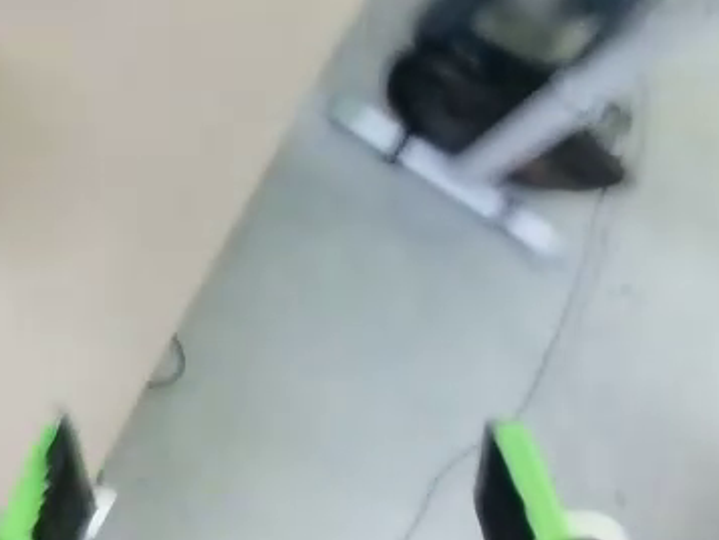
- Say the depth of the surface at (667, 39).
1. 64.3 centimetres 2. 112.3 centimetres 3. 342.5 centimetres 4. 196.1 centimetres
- 1.
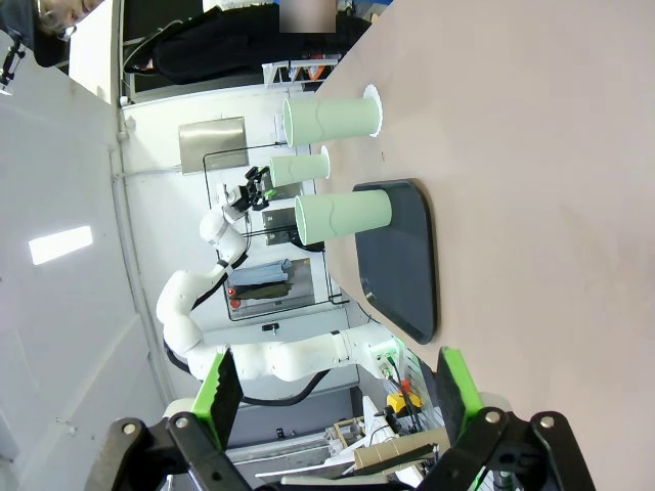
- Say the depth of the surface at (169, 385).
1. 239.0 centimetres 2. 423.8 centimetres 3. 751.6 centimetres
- 2.
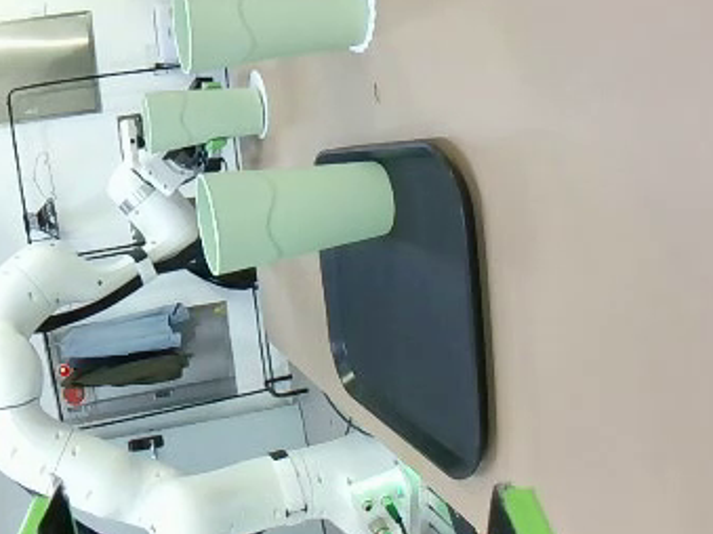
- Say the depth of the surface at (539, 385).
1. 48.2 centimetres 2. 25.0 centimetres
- 1.
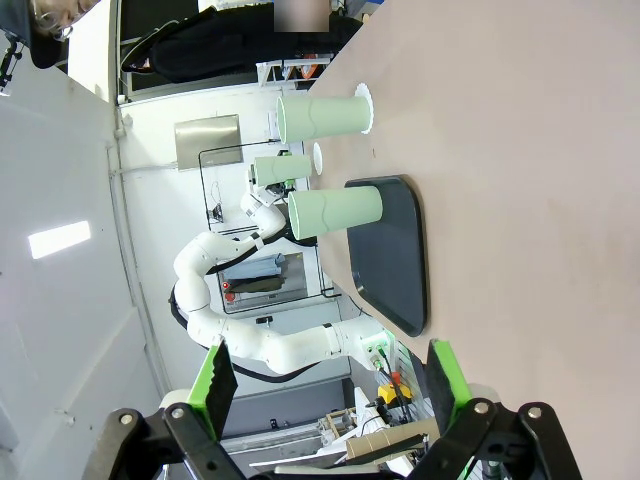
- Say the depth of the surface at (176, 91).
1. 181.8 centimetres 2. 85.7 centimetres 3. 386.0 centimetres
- 3.
